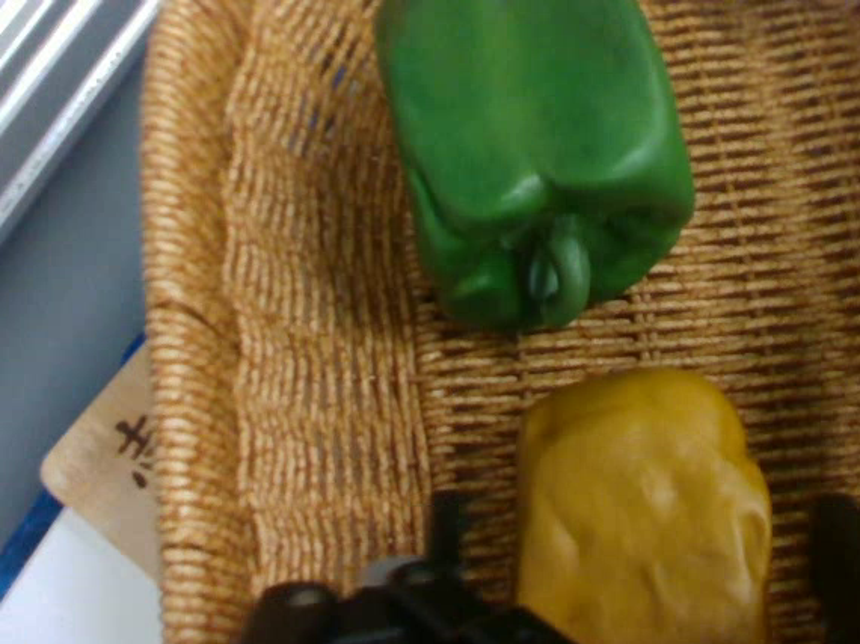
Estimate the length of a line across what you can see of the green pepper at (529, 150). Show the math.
True span ~ 5.8 cm
Opposite edges: (408, 177), (678, 118)
Span in the image = sqrt((678 - 408)**2 + (177 - 118)**2) = 276 px
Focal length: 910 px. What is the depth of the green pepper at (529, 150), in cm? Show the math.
Depth = focal length * true span / span in the image = 910 * 5.8 / 276 = 19.1 cm
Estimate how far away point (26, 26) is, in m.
0.367
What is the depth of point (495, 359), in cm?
24.2
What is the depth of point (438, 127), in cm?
19.3
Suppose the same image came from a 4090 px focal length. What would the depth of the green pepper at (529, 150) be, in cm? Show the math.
Depth = focal length * true span / span in the image = 4090 * 5.8 / 276 = 85.9 cm
